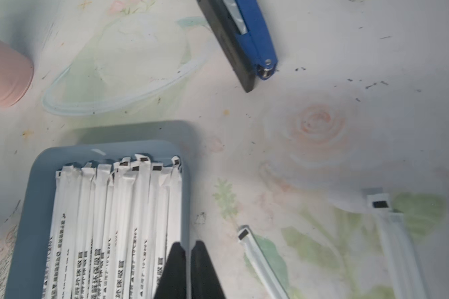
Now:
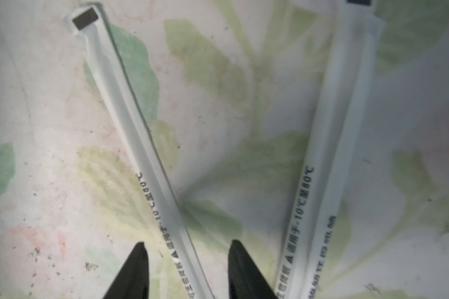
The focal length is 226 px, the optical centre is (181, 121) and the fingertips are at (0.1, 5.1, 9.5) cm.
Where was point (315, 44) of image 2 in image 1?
[368, 229]
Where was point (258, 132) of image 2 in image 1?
[356, 288]
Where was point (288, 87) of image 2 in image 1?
[363, 256]
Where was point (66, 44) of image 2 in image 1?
[234, 247]
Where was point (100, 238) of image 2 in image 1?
out of view
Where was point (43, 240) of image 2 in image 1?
out of view
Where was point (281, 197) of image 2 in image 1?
out of view
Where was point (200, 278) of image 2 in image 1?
out of view
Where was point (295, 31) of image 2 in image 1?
[352, 224]
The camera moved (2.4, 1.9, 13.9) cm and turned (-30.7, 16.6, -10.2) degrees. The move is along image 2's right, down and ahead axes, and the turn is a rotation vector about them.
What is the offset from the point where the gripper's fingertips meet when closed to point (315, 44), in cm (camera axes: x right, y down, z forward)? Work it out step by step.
In image 1: (368, 229)
Lens distortion: small, but non-square pixels can throw off triangulation
Depth by eye ≈ 9.7 cm
Right of the camera ≈ 5.8 cm
Down from the camera ≈ -3.1 cm
From the fingertips = (right, down, depth) - fingertips = (5.8, -3.1, 9.7) - (0.1, 5.1, 9.5) = (5.7, -8.2, 0.2) cm
Between the fingers? no
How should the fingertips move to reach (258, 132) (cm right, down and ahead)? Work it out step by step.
In image 1: (356, 288)
Lens distortion: small, but non-square pixels can throw off triangulation
Depth by eye ≈ 10.5 cm
Right of the camera = (x - centre x) · depth / focal length = (258 - 181) · 10.5 / 226 = 3.6 cm
Down from the camera = (y - centre y) · depth / focal length = (132 - 121) · 10.5 / 226 = 0.5 cm
From the fingertips = (right, down, depth) - fingertips = (3.6, 0.5, 10.5) - (0.1, 5.1, 9.5) = (3.5, -4.6, 1.0) cm
Between the fingers? no
